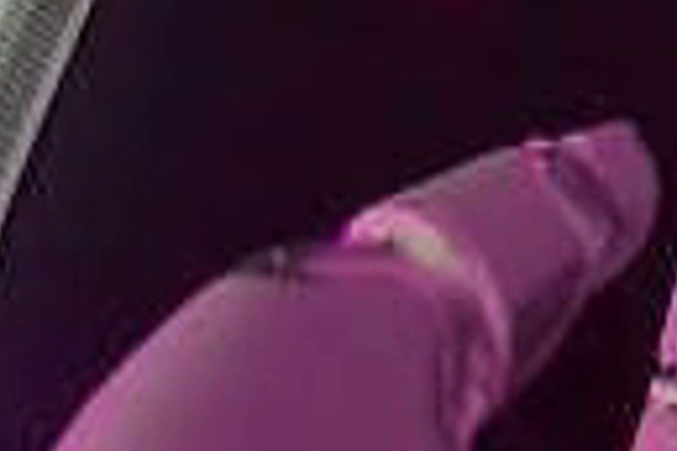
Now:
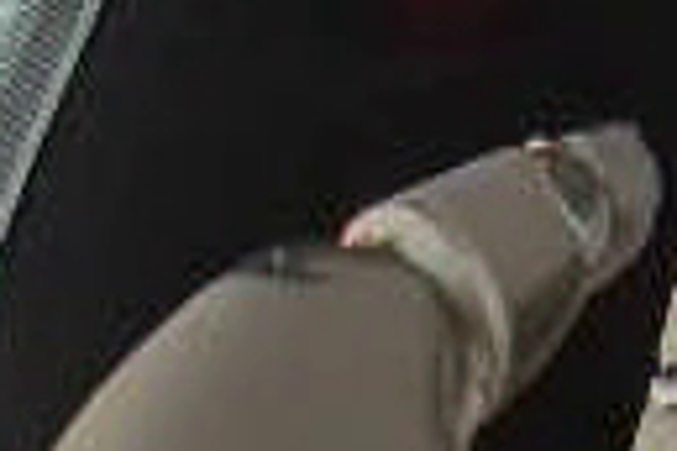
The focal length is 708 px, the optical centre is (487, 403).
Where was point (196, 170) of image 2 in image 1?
[194, 158]
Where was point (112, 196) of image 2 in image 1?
[110, 184]
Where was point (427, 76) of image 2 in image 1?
[424, 63]
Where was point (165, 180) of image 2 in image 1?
[163, 168]
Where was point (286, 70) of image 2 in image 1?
[283, 58]
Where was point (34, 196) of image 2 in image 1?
[31, 185]
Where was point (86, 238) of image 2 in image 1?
[84, 226]
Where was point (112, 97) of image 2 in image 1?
[110, 85]
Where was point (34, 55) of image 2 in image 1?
[30, 44]
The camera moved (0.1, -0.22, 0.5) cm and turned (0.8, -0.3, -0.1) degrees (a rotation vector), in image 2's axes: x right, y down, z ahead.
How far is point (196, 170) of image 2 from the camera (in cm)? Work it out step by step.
In image 1: (194, 158)
Lens distortion: too large to triangulate
Depth ≈ 96.4 cm
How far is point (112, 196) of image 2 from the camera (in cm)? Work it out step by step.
In image 1: (110, 184)
Lens distortion: too large to triangulate
Depth ≈ 102.7 cm
